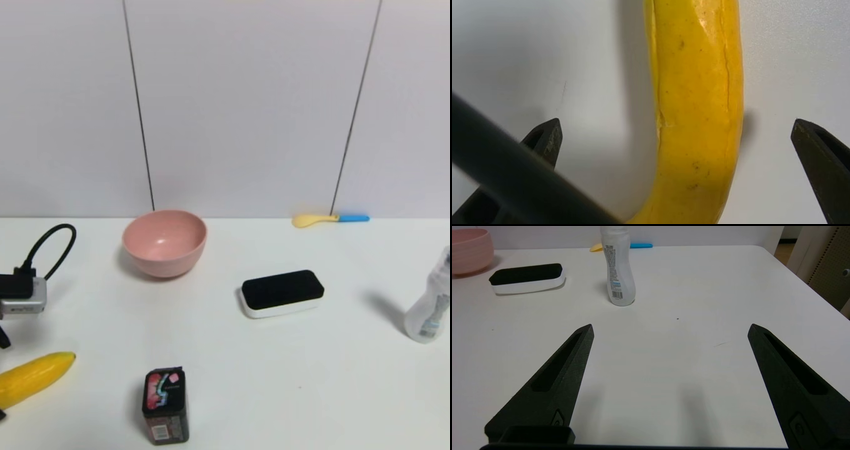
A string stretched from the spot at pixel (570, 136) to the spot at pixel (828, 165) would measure 4.6 inches.
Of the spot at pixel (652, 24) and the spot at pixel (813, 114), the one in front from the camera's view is the spot at pixel (652, 24).
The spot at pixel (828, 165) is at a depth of 3.8 inches.
